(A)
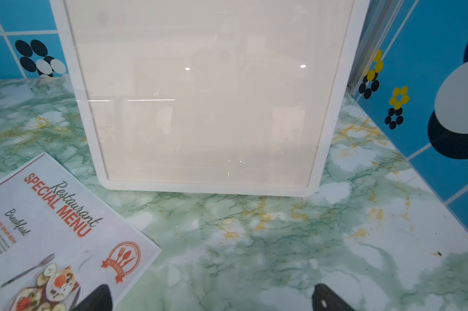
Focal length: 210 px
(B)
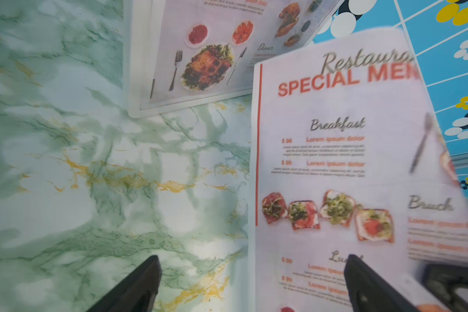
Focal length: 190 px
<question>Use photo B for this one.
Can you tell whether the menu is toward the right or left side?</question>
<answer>right</answer>
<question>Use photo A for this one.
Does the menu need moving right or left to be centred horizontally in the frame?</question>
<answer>right</answer>
